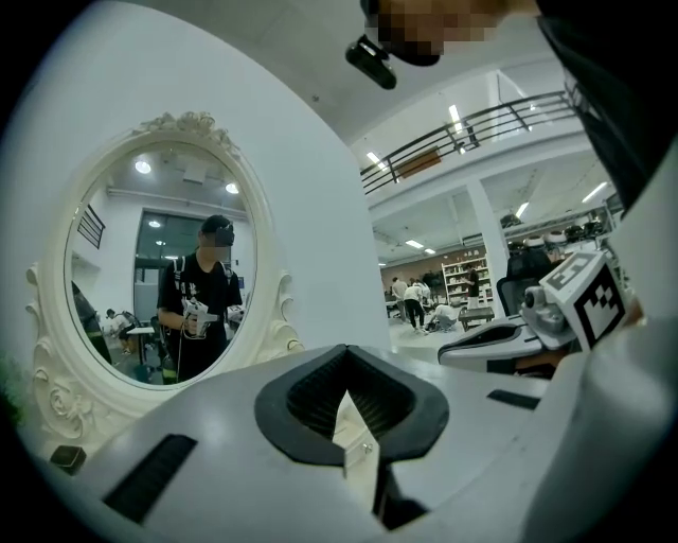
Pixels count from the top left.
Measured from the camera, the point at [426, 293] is 449.1 centimeters away.
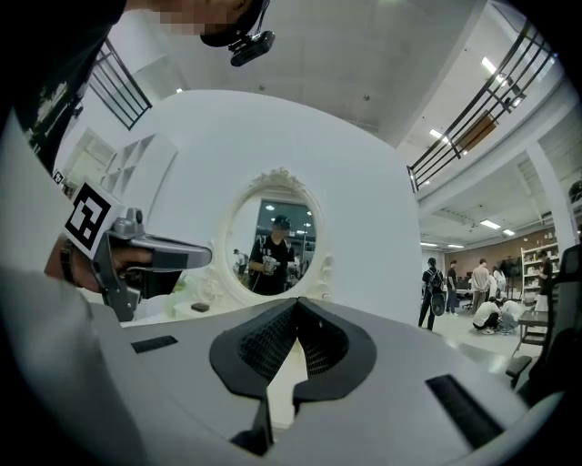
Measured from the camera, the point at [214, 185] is 73.3 centimeters away.
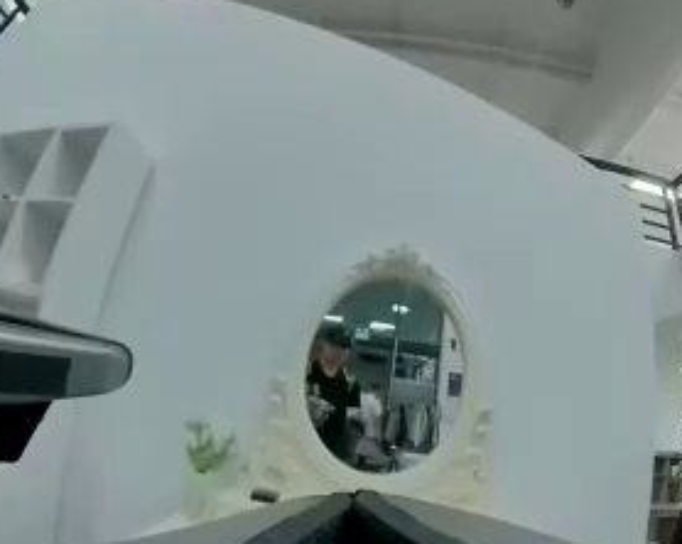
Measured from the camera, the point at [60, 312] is 97.5 centimeters away.
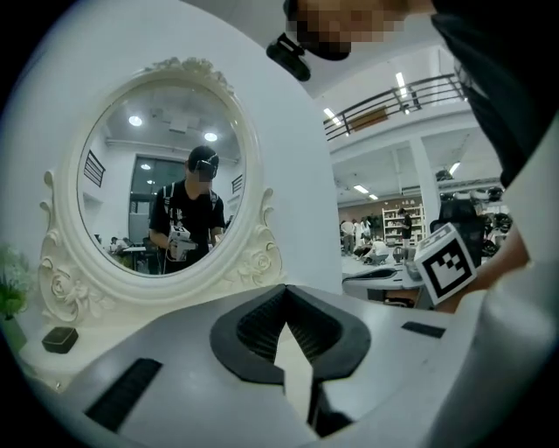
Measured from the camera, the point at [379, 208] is 437.9 centimeters away.
